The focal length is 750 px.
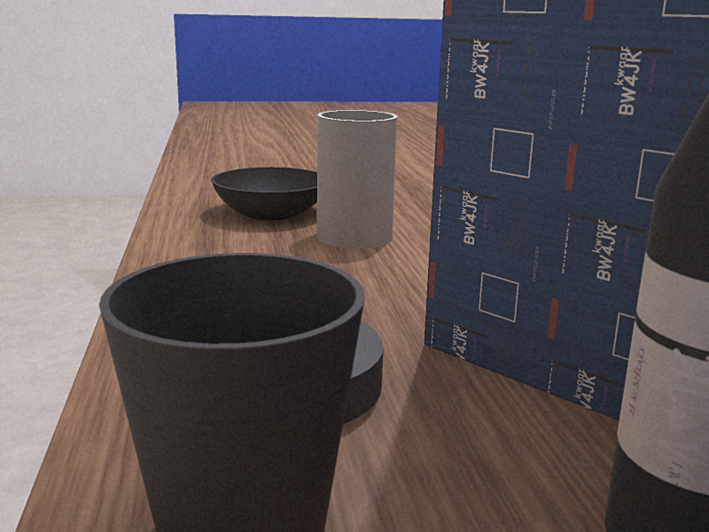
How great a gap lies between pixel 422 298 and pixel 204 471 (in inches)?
12.42

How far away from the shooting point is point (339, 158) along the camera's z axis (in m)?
0.622

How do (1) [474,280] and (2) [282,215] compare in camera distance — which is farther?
(2) [282,215]

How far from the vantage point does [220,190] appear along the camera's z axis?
2.314 feet

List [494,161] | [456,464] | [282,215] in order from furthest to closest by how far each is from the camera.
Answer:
[282,215] → [494,161] → [456,464]

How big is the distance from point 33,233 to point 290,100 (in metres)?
1.508

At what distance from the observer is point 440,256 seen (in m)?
0.437

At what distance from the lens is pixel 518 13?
368 mm

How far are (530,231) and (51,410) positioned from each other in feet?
4.569

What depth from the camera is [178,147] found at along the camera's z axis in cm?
108.4

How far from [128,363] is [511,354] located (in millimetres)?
243

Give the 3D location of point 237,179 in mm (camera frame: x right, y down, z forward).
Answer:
(-121, -89, 772)

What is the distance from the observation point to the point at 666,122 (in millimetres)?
331

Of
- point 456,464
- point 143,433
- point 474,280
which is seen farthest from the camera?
point 474,280

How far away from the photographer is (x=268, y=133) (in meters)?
1.223

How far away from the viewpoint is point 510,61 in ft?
1.239

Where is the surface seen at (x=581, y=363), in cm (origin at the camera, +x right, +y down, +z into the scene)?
(11.8, 5.0, 38.7)

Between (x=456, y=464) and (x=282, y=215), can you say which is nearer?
(x=456, y=464)

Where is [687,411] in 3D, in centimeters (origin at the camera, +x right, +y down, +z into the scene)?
(11.3, 4.9, 25.3)

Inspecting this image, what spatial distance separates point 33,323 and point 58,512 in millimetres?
1810

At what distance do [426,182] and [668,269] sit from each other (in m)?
0.659

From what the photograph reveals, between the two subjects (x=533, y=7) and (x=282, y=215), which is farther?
(x=282, y=215)

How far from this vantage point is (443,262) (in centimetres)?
43.6
